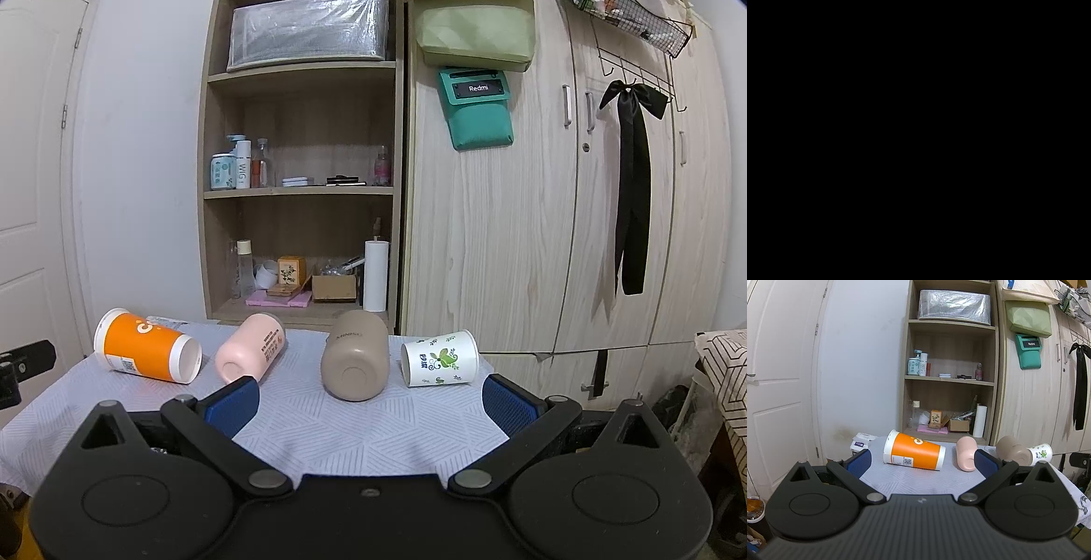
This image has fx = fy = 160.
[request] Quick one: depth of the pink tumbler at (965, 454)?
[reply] 359 millimetres.
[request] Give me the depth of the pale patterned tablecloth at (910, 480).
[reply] 321 millimetres.
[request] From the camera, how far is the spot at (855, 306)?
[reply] 1055 millimetres.
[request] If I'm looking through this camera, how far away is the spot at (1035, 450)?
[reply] 369 millimetres.
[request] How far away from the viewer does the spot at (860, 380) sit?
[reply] 1183 millimetres.
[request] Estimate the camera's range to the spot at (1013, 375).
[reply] 665 millimetres.
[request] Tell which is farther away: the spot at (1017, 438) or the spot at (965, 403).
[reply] The spot at (965, 403).
